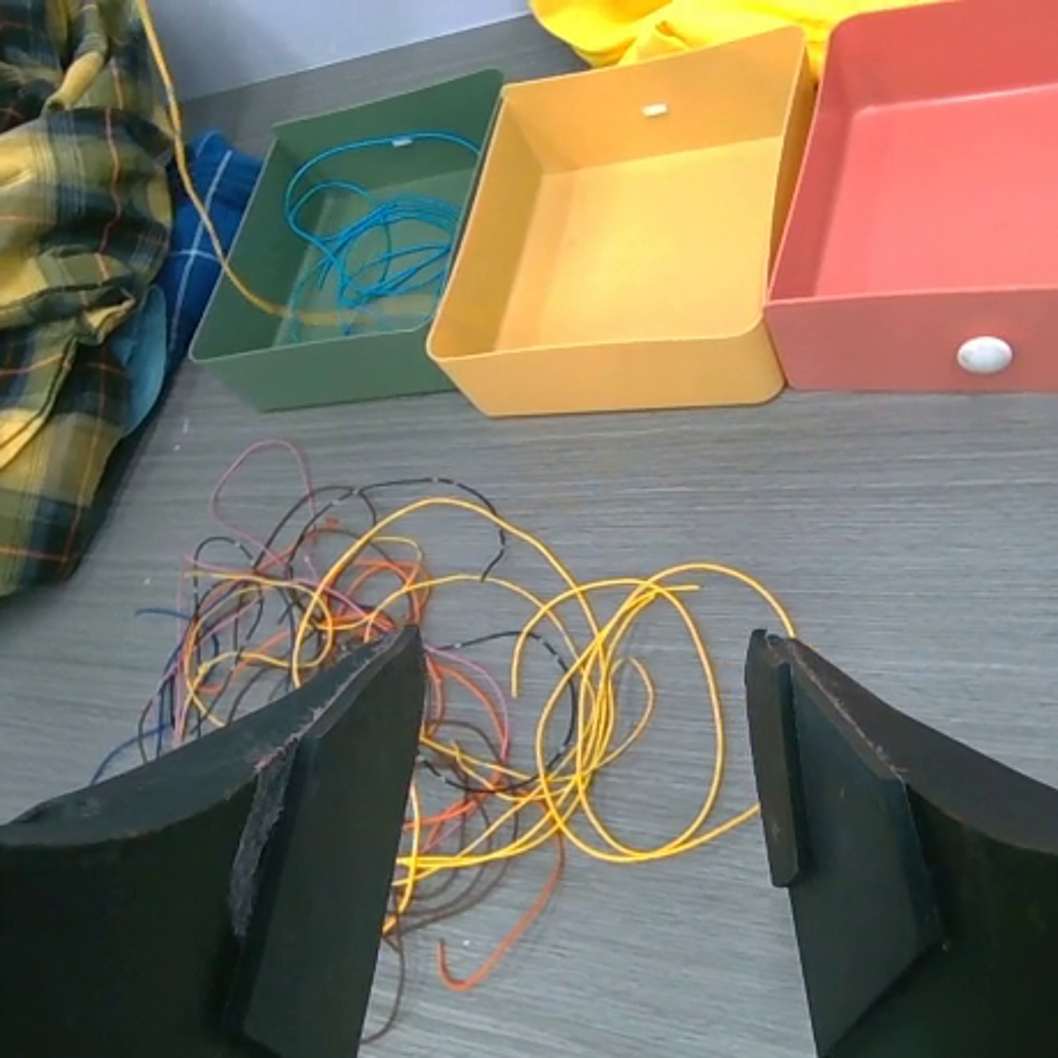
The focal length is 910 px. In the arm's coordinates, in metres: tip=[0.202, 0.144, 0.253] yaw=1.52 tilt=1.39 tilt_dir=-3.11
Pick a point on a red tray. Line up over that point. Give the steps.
Red tray: pixel (1022, 217)
Where the gripper would land: (835, 878)
Gap right in the image ≈ 0.128 m
Gap up in the image ≈ 0.305 m
Image right, in the arm's axes = (cos(yaw), sin(yaw)) = (cos(1.52), sin(1.52)) = (0.051, 0.999)
Image up, in the arm's axes = (-sin(yaw), cos(yaw)) = (-0.999, 0.051)
Move = gap right × image right + gap up × image up = 0.128 × (0.051, 0.999) + 0.305 × (-0.999, 0.051) = (-0.298, 0.143) m
Target = tip + move = (0.202, 0.144) + (-0.298, 0.143) = (-0.096, 0.287) m
Distance to move = √((-0.298)² + 0.143²) = 0.331 m
Lined up before moving (within 0.02 m)? 0.331 ≥ 0.02, so no
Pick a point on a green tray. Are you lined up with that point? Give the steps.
Green tray: pixel (280, 363)
Where the gripper would land: (835, 878)
Gap right in the image ≈ -0.279 m
Gap up in the image ≈ 0.294 m
Image right, in the arm's axes = (cos(yaw), sin(yaw)) = (cos(1.52), sin(1.52)) = (0.051, 0.999)
Image up, in the arm's axes = (-sin(yaw), cos(yaw)) = (-0.999, 0.051)
Move = gap right × image right + gap up × image up = -0.279 × (0.051, 0.999) + 0.294 × (-0.999, 0.051) = (-0.308, -0.264) m
Target = tip + move = (0.202, 0.144) + (-0.308, -0.264) = (-0.106, -0.120) m
Distance to move = √((-0.308)² + (-0.264)²) = 0.406 m
Lined up (within 0.02 m)? 0.406 ≥ 0.02, so no
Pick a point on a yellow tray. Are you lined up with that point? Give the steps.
Yellow tray: pixel (607, 286)
Where the gripper would land: (835, 878)
Gap right in the image ≈ -0.093 m
Gap up in the image ≈ 0.334 m
Image right, in the arm's axes = (cos(yaw), sin(yaw)) = (cos(1.52), sin(1.52)) = (0.051, 0.999)
Image up, in the arm's axes = (-sin(yaw), cos(yaw)) = (-0.999, 0.051)
Move = gap right × image right + gap up × image up = -0.093 × (0.051, 0.999) + 0.334 × (-0.999, 0.051) = (-0.338, -0.076) m
Target = tip + move = (0.202, 0.144) + (-0.338, -0.076) = (-0.136, 0.068) m
Distance to move = √((-0.338)² + (-0.076)²) = 0.346 m
Lined up (within 0.02 m)? 0.346 ≥ 0.02, so no
